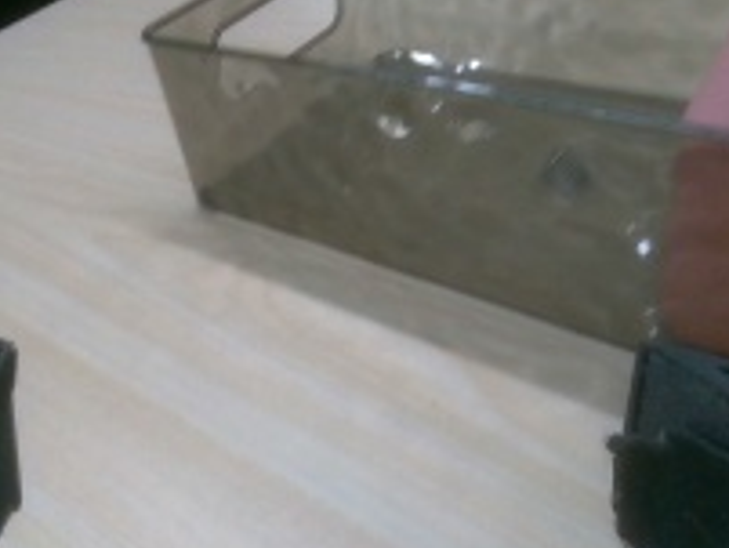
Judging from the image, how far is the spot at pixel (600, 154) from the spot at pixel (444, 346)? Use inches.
3.1 inches

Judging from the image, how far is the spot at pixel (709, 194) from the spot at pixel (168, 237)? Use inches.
7.9 inches

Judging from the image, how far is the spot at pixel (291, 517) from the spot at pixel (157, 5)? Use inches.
16.8 inches

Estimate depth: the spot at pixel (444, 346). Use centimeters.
25.6 centimeters

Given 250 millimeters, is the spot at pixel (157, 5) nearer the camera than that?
nope

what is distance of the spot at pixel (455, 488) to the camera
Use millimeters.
215 millimeters

